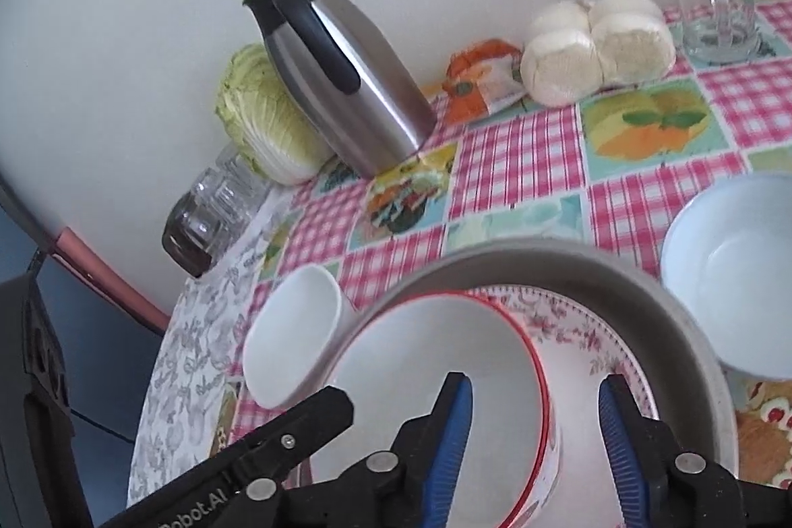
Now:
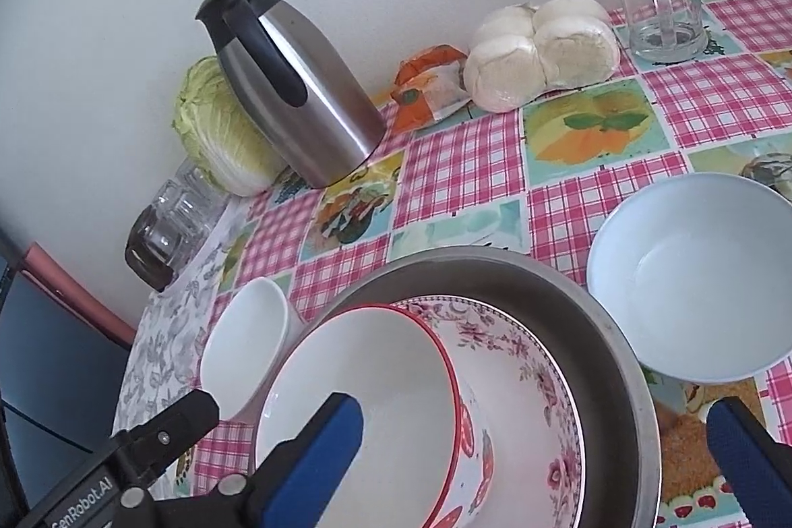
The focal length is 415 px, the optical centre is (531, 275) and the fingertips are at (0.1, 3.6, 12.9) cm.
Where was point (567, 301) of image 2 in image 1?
[643, 295]
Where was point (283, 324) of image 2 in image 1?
[336, 311]
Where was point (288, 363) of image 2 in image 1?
[352, 349]
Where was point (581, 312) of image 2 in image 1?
[657, 306]
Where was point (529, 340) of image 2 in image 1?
[604, 333]
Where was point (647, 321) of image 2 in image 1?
[717, 316]
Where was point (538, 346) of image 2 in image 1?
[614, 339]
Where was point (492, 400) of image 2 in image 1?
[561, 394]
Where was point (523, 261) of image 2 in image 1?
[595, 253]
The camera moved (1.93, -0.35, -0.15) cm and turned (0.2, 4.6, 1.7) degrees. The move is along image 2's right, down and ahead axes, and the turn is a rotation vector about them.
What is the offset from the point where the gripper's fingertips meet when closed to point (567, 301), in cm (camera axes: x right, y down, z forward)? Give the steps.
Same point in image 1: (643, 295)
Lens distortion: small
Corrected for the turn = (643, 295) rotated by (-0.2, -4.6, -1.7) degrees = (609, 293)
Parallax in x = 609 - 567 = 42 px
Pixels from centre = 609 - 531 = 78 px
Depth = (focal length * move right - pixels from centre * move ahead) / parallax = (415 * 1.93 - 78 * (-0.15)) / 42 = (800.95 - (-11.7)) / 42 = 812.65 / 42 = 19.3 cm
Right of the camera = (x - centre x) * depth / focal length = (567 - 531) * 19.3 / 415 = 1.7 cm
Down from the camera = (y - centre y) * depth / focal length = (301 - 275) * 19.3 / 415 = 1.2 cm
Offset = (right, down, depth) - fingertips = (1.7, 1.2, 19.3) - (0.1, 3.6, 12.9) = (1.6, -2.4, 6.4) cm
Between the fingers? no
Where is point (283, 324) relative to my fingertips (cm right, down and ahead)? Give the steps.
Same point in image 1: (336, 311)
Lens distortion: too large to triangulate
Depth: about 24.1 cm
Right of the camera: about -16.6 cm
Down from the camera: about 3.2 cm
Offset = (right, down, depth) - fingertips = (-16.6, 3.2, 24.1) - (0.1, 3.6, 12.9) = (-16.7, -0.4, 11.2) cm
Between the fingers? no
